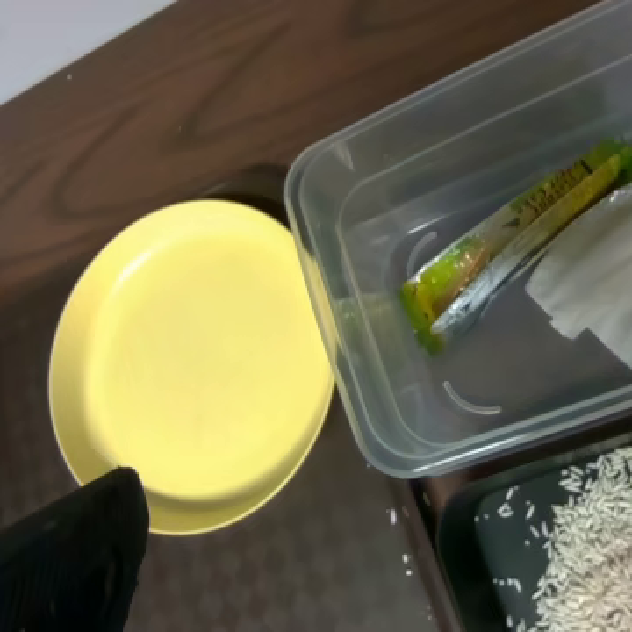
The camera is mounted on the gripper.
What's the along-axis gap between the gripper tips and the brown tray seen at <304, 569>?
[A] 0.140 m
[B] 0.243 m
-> A
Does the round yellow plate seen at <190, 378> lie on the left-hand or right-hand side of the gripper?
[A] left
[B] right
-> A
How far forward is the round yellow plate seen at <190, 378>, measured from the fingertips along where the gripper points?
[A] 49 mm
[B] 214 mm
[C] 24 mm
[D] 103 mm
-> B
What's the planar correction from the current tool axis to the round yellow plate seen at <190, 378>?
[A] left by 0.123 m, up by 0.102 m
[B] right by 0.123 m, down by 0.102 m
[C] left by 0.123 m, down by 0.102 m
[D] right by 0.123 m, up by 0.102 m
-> C
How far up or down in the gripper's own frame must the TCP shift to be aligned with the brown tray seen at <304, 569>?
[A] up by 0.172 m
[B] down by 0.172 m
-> B
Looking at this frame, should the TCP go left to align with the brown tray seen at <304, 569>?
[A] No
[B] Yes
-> B
